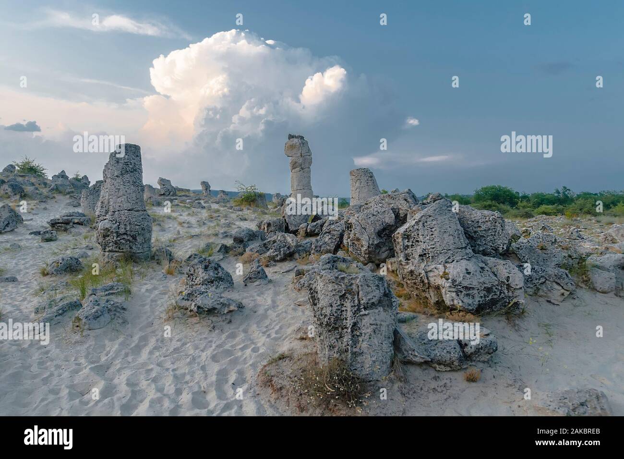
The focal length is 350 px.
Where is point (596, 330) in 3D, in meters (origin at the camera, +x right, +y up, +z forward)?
(4.30, -1.52, 5.21)

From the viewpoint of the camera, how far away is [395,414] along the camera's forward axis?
349 cm

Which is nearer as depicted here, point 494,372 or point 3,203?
point 494,372

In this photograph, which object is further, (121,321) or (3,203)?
(3,203)

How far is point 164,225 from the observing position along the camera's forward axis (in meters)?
15.8

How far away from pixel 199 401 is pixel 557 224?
1569 centimetres

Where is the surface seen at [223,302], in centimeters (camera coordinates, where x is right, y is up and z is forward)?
(-149, -123, 584)

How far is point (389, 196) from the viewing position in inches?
307

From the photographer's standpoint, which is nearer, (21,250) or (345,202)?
(21,250)

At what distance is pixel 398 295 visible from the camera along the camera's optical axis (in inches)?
242

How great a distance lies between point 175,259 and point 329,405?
275 inches

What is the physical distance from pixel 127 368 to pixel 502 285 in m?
5.42

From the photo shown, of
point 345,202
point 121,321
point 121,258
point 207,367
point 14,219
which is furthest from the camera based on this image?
point 345,202

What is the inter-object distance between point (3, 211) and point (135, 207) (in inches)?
351

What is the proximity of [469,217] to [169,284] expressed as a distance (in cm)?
640

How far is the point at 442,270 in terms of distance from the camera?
17.6ft

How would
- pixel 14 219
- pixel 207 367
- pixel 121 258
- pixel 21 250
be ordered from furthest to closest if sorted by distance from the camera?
pixel 14 219
pixel 21 250
pixel 121 258
pixel 207 367

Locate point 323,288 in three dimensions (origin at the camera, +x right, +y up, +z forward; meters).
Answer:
(0.14, -0.68, 3.98)

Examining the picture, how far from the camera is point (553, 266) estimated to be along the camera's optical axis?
21.1 ft

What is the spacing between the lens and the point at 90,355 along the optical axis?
4797mm

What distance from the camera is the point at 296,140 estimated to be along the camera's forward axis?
14.9m

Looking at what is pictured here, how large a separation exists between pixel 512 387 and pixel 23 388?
5568mm

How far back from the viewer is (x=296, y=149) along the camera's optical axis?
48.8ft
